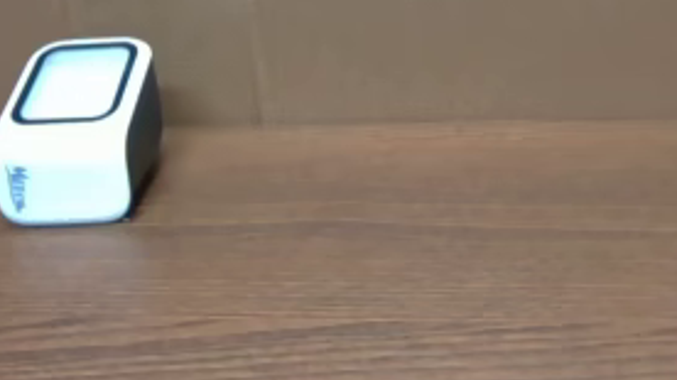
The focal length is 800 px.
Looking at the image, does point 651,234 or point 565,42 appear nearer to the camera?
point 651,234

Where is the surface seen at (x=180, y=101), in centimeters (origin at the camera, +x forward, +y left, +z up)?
(66.8, 12.9, 7.4)

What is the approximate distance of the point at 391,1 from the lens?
59.7cm

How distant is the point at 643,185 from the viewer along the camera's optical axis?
1.686 ft

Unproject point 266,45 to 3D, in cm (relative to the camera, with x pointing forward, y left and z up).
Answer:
(63.1, 5.6, 11.5)

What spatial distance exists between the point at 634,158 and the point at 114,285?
0.353 metres

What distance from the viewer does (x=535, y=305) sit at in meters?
0.414

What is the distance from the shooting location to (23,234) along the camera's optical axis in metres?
0.532

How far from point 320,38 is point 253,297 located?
252 mm

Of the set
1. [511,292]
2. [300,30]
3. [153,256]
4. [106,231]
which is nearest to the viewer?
[511,292]

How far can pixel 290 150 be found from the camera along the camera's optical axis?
60.8 centimetres

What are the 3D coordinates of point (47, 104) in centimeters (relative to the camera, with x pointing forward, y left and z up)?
(53.9, 19.1, 5.8)

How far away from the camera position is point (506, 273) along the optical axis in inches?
17.36

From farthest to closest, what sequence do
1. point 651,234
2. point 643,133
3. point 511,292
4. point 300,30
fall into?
point 300,30 → point 643,133 → point 651,234 → point 511,292

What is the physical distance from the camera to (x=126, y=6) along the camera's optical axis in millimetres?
636

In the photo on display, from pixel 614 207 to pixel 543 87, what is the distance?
0.484 feet

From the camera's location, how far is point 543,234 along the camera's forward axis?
474mm

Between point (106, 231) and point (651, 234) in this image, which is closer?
point (651, 234)

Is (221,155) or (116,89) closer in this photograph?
(116,89)

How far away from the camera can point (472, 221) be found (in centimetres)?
49.3

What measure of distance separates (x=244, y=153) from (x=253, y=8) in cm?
11.3

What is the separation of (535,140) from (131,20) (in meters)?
0.332

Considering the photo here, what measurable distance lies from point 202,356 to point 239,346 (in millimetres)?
18
